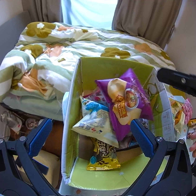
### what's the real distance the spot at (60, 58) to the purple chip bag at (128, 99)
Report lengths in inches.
25.4 inches

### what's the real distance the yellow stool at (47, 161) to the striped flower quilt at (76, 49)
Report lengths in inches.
38.8 inches

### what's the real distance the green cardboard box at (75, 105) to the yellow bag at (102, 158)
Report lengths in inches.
6.0 inches

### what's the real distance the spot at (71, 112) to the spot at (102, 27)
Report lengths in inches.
54.9 inches

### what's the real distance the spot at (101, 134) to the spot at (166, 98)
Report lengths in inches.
8.2 inches

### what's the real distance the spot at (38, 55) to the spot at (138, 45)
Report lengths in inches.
39.5 inches

